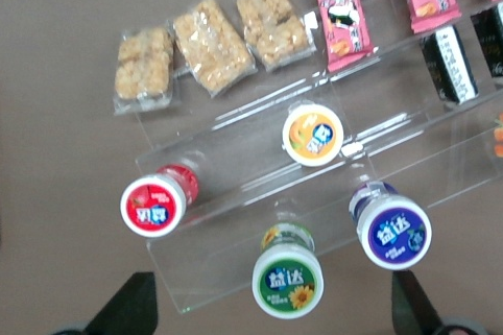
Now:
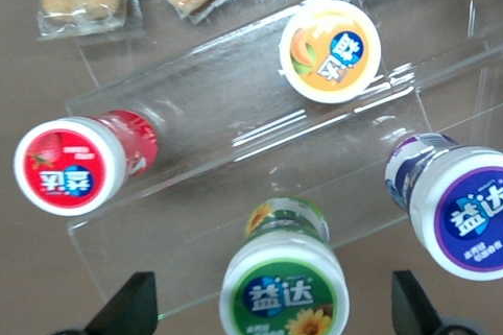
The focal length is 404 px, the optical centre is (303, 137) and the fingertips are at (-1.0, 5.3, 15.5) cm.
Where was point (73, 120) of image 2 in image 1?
[154, 176]
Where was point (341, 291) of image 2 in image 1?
[319, 275]
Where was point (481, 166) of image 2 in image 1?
[392, 206]
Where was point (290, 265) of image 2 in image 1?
[290, 262]
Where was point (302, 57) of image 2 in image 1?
[296, 139]
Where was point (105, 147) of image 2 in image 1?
[175, 193]
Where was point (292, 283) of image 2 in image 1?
[292, 271]
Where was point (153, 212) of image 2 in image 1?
[202, 233]
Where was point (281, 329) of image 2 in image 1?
[286, 297]
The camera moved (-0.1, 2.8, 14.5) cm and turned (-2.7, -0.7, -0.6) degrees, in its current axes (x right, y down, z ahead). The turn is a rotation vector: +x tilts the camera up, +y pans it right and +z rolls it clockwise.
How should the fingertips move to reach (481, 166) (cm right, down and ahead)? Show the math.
In image 1: (392, 206)
Lens distortion: small
Corrected for the turn = (392, 206) rotated by (2.7, 0.7, 0.6) degrees = (396, 188)
Shift in x = 396 - 481 = -85 px
Pixels from centre = 396 - 303 = 93 px
Depth = (focal length · move right - pixels from centre · move ahead) / shift = (404 · (-0.1) - 93 · 14.5) / (-85) = (-40.4 - 1348.5) / (-85) = -1388.9 / (-85) = 16.3 cm
Right of the camera = (x - centre x) · depth / focal length = (481 - 303) · 16.3 / 404 = 7.2 cm
Down from the camera = (y - centre y) · depth / focal length = (166 - 137) · 16.3 / 404 = 1.2 cm
From the fingertips = (right, down, depth) - fingertips = (7.2, 1.2, 16.3) - (-1.0, 5.3, 15.5) = (8.2, -4.1, 0.8) cm
If I closed now, would that point be between the fingertips? no
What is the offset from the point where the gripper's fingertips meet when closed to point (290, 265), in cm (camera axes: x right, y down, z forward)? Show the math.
In image 1: (290, 262)
Lens distortion: small, but the shift is too small to rely on once the turn is undone
Depth by eye ≈ 16.5 cm
Right of the camera = (x - centre x) · depth / focal length = (290 - 303) · 16.5 / 404 = -0.5 cm
Down from the camera = (y - centre y) · depth / focal length = (265 - 137) · 16.5 / 404 = 5.2 cm
From the fingertips = (right, down, depth) - fingertips = (-0.5, 5.2, 16.5) - (-1.0, 5.3, 15.5) = (0.5, -0.1, 1.0) cm
If I closed now, would that point be between the fingertips? maybe
